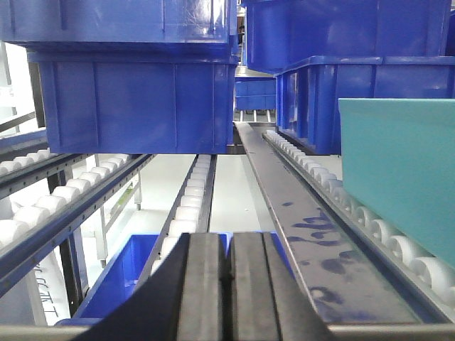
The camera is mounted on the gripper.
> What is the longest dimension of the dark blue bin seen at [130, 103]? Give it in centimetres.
31.2 cm
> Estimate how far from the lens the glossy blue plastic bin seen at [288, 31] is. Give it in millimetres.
810 mm
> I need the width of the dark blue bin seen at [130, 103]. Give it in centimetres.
16.5 cm
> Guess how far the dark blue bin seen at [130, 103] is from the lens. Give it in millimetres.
588 mm
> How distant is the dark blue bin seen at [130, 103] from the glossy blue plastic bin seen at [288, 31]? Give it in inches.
16.9 in
